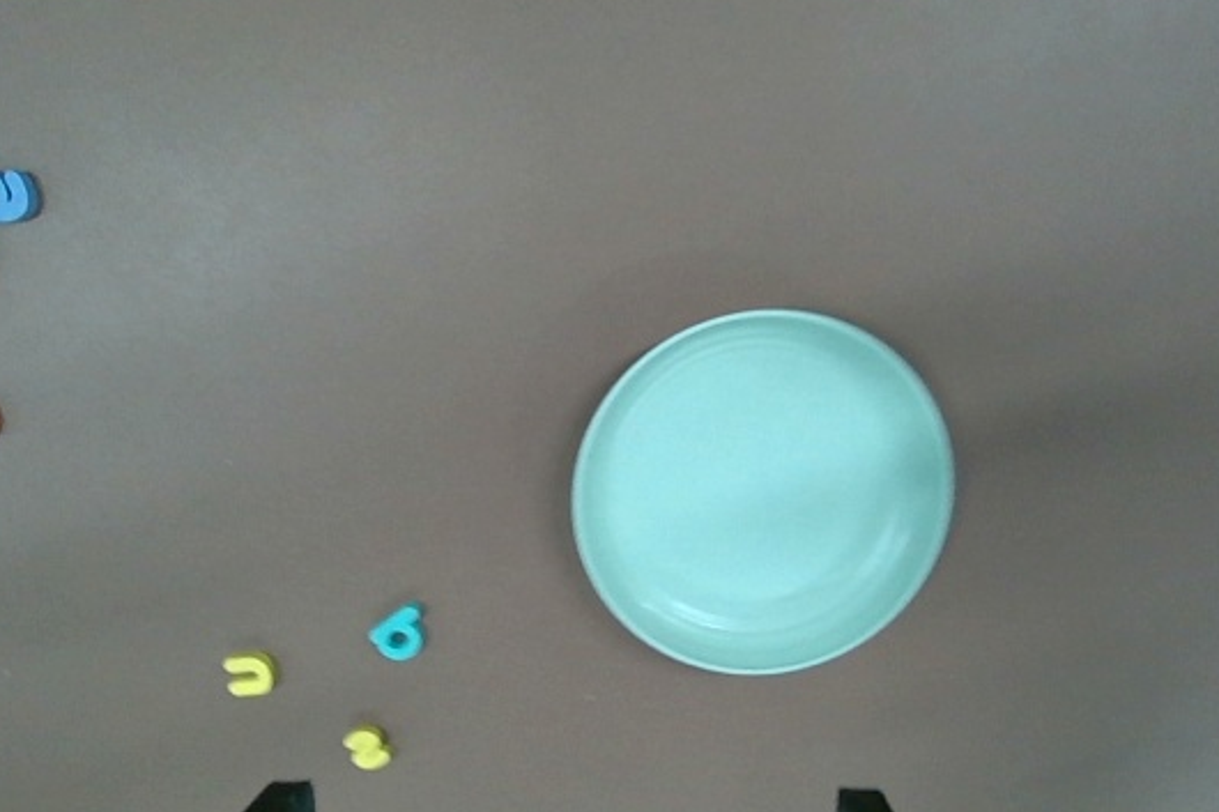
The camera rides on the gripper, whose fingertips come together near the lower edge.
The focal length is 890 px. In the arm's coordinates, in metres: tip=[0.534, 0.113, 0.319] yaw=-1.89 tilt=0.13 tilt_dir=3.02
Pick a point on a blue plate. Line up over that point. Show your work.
Blue plate: pixel (762, 493)
Where the gripper would land: (600, 458)
Offset right in the picture ≈ 0.087 m
Offset up in the picture ≈ -0.025 m
Picture right, in the arm's axes = (cos(yaw), sin(yaw)) = (cos(-1.89), sin(-1.89)) = (-0.314, -0.949)
Picture up, in the arm's axes = (-sin(yaw), cos(yaw)) = (0.949, -0.314)
Move = offset right × picture right + offset up × picture up = 0.087 × (-0.314, -0.949) + (-0.025) × (0.949, -0.314) = (-0.051, -0.075) m
Goal = tip + move = (0.534, 0.113) + (-0.051, -0.075) = (0.483, 0.038) m
Length of the move = √((-0.051)² + (-0.075)²) = 0.091 m
Lined up before moving (within 0.02 m)? 0.091 ≥ 0.02, so no
